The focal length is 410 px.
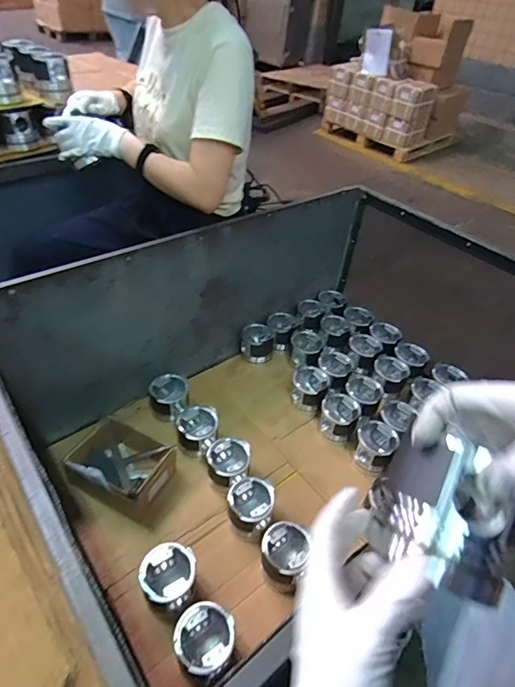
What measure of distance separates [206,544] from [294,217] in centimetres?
85.0

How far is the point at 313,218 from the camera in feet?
3.93

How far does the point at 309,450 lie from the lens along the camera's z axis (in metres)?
1.07

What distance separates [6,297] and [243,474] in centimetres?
59.1

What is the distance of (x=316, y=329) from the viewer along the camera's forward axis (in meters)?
1.29

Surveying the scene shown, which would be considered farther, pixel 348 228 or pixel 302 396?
pixel 348 228

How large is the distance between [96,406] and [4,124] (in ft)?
2.60

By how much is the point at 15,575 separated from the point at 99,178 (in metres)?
1.22

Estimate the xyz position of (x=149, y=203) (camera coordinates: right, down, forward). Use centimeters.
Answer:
(-29.6, -38.3, 113.2)

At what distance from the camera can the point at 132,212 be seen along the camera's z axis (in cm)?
114.3

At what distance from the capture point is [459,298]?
7.052 feet

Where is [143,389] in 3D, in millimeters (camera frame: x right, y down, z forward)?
(-305, 123, 1108)

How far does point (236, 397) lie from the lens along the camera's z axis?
1.14m

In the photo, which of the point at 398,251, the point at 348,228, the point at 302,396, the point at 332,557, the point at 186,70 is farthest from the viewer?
the point at 398,251

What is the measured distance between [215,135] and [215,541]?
84.2 centimetres

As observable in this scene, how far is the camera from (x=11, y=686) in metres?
0.69

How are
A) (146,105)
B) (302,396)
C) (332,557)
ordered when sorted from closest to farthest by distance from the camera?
(332,557)
(146,105)
(302,396)

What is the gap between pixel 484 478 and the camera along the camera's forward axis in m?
0.29

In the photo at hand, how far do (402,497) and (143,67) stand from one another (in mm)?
1085

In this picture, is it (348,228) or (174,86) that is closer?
(174,86)

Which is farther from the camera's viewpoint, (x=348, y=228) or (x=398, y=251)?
(x=398, y=251)

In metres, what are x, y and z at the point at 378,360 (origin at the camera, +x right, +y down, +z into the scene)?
(0.353, 0.049, 1.208)

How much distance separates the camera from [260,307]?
1315 mm
